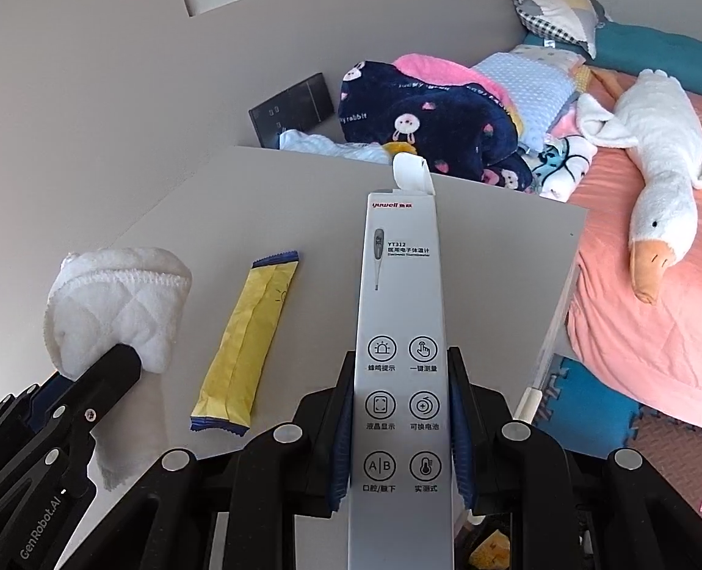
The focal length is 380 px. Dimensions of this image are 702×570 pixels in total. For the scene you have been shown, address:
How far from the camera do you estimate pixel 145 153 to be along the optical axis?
1.414 feet

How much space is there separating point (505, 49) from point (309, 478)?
164.7 cm

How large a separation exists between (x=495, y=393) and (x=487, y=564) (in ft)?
2.633

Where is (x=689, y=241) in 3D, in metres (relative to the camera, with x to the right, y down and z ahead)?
(0.590, -0.072, 0.457)

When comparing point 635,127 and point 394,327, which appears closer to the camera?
point 394,327

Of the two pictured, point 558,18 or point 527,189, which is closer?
point 527,189

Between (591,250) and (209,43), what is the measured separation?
2.404 ft

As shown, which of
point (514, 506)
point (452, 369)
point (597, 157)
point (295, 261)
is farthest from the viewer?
point (597, 157)

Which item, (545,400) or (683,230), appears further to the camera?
(545,400)

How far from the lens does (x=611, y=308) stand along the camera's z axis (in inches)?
23.64

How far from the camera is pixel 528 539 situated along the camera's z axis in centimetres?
4.7

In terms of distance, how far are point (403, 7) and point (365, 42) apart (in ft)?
0.574

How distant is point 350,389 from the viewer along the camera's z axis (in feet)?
0.332

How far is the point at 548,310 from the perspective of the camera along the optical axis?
217mm

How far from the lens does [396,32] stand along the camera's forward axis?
2.355ft

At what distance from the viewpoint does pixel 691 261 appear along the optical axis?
1.579 ft

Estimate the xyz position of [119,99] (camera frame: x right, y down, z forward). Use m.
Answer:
(-0.306, -0.227, 0.370)

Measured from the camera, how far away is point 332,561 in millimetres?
152

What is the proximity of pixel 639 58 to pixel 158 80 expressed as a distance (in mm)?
1731

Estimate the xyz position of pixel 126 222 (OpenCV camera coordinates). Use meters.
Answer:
(-0.311, -0.080, 0.444)

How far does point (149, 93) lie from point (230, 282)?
1.017 ft

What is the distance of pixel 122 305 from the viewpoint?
137mm

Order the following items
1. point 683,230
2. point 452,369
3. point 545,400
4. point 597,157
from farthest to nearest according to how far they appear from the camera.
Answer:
point 545,400 → point 597,157 → point 683,230 → point 452,369
